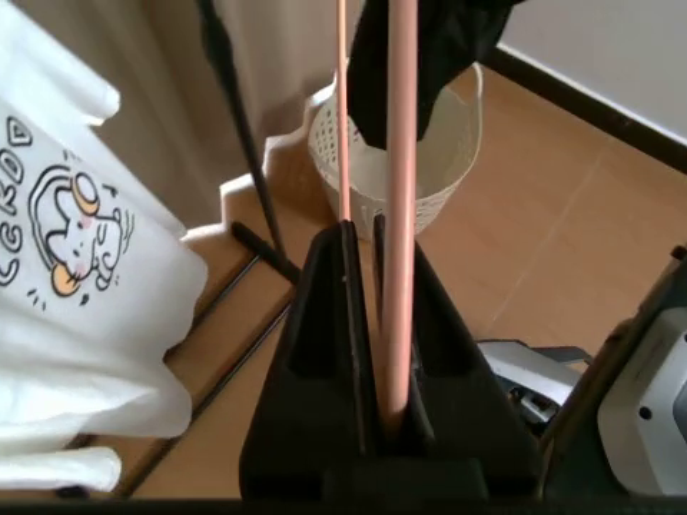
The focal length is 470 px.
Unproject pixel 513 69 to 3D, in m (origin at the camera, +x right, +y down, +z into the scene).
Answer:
(0.569, -0.633, 1.585)

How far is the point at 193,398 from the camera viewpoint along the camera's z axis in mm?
1179

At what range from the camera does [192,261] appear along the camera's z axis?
89.8 centimetres

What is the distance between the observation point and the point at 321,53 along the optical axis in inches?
51.27

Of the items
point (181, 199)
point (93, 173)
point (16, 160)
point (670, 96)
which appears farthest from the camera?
point (670, 96)

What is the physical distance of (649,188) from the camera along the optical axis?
4.688 ft

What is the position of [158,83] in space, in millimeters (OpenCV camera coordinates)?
(-337, -316, 834)

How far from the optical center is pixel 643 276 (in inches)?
50.88

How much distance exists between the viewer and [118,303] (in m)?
0.657

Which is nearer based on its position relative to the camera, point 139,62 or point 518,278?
point 139,62

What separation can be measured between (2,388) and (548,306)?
1.226 metres

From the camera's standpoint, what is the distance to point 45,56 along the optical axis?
1.716 feet

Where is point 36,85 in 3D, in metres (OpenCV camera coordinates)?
(-0.351, -0.198, 0.518)

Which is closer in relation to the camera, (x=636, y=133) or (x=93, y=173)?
(x=93, y=173)

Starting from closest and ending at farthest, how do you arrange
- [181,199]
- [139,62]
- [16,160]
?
[16,160] → [139,62] → [181,199]

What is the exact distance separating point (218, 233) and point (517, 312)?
34.00 inches

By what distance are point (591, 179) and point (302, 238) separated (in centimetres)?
90.3

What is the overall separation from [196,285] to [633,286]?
1.133 meters

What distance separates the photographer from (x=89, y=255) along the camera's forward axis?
57.6 cm

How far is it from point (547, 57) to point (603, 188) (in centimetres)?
44.8

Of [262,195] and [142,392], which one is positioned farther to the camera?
[262,195]

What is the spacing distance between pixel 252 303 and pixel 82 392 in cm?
86.3

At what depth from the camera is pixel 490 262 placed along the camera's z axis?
1332 millimetres
